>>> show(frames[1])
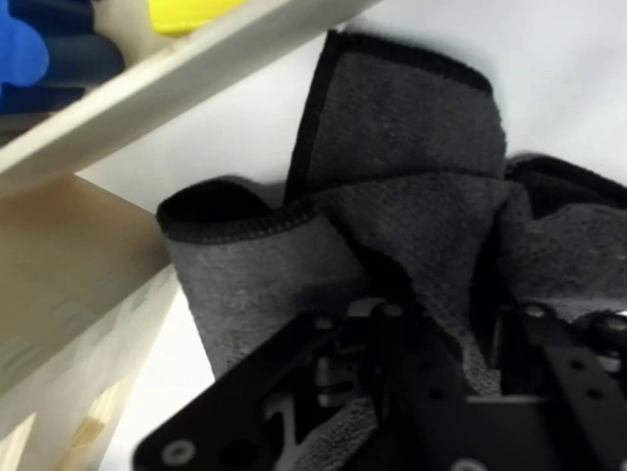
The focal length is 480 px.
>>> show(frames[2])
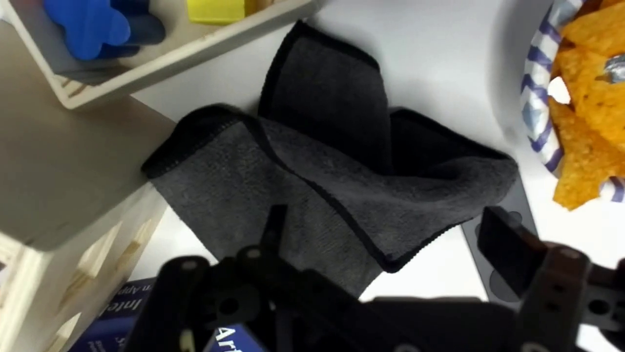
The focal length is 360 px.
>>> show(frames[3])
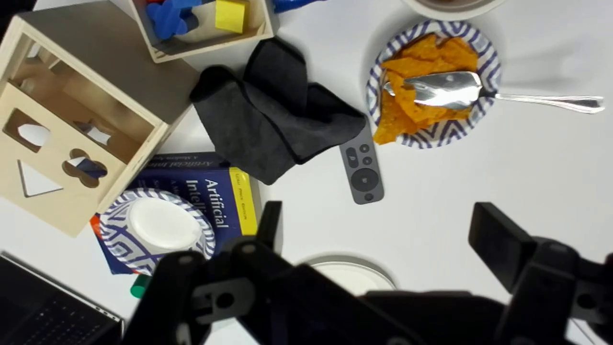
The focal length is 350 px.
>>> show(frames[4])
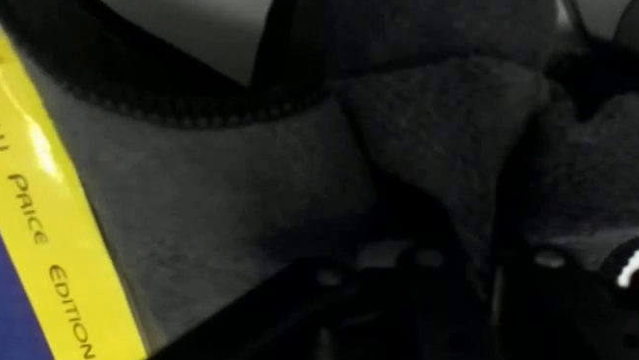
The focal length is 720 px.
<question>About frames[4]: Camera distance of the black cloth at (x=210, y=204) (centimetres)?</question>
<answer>13.3 centimeters.</answer>
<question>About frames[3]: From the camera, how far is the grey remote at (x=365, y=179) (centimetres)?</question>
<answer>50.2 centimeters.</answer>
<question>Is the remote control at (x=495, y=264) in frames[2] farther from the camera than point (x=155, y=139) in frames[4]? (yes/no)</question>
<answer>Yes.</answer>
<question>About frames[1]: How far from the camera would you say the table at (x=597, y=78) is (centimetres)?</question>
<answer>15.3 centimeters.</answer>
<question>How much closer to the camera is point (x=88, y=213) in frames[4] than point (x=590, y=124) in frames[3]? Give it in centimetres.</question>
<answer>28.7 centimeters.</answer>
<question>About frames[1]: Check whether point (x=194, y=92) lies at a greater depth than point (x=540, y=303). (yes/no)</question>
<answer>Yes.</answer>
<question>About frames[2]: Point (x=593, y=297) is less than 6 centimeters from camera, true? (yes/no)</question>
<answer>No.</answer>
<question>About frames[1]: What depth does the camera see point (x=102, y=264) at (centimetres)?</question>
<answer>14.9 centimeters.</answer>
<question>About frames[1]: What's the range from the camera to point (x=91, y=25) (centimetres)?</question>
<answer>16.8 centimeters.</answer>
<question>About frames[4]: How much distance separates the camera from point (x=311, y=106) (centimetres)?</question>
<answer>13.0 centimeters.</answer>
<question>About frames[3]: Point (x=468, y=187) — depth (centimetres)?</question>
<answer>51.1 centimeters.</answer>
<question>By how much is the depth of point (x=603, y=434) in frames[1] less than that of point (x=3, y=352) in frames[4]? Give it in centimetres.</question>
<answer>10.9 centimeters.</answer>
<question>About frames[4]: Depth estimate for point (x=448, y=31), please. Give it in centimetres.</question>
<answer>15.3 centimeters.</answer>
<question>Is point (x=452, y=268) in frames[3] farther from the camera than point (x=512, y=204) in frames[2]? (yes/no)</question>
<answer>Yes.</answer>
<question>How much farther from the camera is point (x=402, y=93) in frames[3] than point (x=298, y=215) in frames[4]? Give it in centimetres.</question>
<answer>28.2 centimeters.</answer>
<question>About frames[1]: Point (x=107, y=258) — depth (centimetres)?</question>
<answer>15.3 centimeters.</answer>
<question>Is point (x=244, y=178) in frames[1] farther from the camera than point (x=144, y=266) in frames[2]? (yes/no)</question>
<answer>No.</answer>
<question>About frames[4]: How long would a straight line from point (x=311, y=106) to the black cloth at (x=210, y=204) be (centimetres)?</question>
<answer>2.6 centimeters.</answer>
